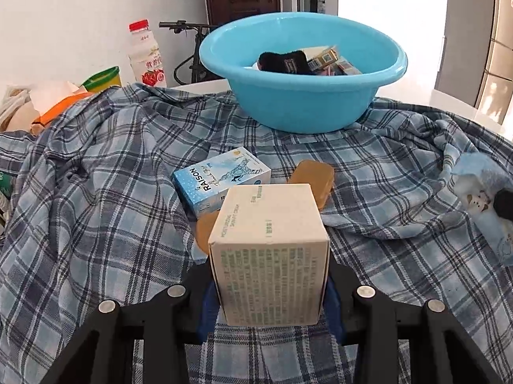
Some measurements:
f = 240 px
Q: The beige cardboard box @ (267, 242) less wide than 2 cm?
A: No
Q: What's the distance to the beige cardboard box @ (267, 242) from the camera position? Roughly is fine.
A: About 8 cm
Q: How distant is the plaid cloth @ (99, 225) from the beige cardboard box @ (267, 242)? Roughly is fine.
A: About 21 cm
